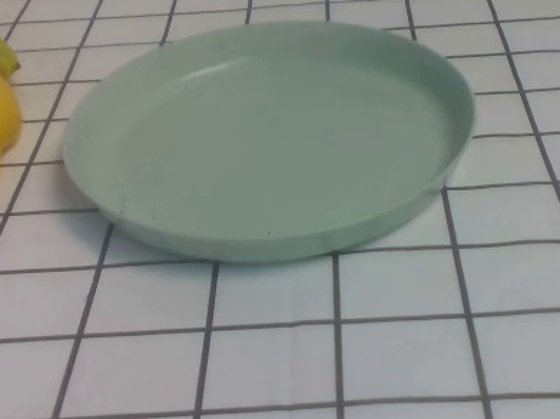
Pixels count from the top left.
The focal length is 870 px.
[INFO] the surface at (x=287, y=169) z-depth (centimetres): 40
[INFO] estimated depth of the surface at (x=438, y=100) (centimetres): 42
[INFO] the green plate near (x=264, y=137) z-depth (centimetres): 42
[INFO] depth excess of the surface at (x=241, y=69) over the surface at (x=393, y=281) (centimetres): 14
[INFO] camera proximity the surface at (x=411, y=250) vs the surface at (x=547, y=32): surface at (x=411, y=250)
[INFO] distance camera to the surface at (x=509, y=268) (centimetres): 33
